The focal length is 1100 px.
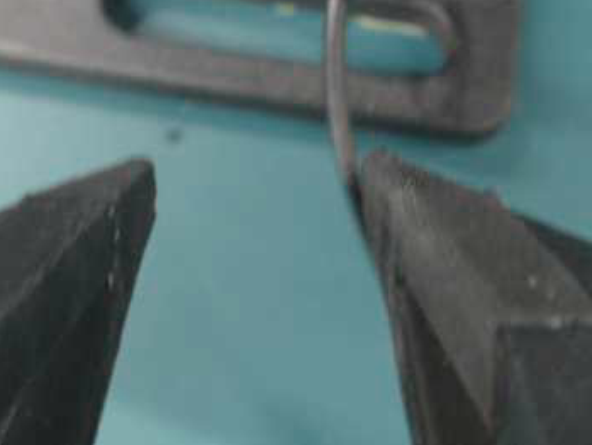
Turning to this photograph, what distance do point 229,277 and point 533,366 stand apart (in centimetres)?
13.7

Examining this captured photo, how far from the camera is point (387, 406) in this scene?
208 mm

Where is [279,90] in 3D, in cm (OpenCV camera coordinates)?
(-0.3, -2.7, 22.5)

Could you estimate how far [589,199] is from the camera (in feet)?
0.735

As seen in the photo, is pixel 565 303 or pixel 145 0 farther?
pixel 145 0

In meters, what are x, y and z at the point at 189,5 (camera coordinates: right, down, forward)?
(-0.024, -0.048, 0.242)

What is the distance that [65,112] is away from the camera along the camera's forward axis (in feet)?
0.755

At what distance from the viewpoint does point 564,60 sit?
23.6cm

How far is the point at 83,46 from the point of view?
0.746ft

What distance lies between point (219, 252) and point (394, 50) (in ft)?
0.194

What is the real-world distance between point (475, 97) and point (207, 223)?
6.0 cm

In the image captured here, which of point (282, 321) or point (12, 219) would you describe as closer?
point (12, 219)

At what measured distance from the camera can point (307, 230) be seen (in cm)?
22.2

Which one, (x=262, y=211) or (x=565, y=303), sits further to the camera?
(x=262, y=211)

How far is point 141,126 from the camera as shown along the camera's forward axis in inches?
9.02

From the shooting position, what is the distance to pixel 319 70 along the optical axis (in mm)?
227

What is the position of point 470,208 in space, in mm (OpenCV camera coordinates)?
(19, -2, 119)

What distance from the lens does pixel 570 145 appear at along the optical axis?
229 millimetres

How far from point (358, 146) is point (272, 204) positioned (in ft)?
0.072

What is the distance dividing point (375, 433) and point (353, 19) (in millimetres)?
90

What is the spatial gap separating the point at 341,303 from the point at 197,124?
0.049 m
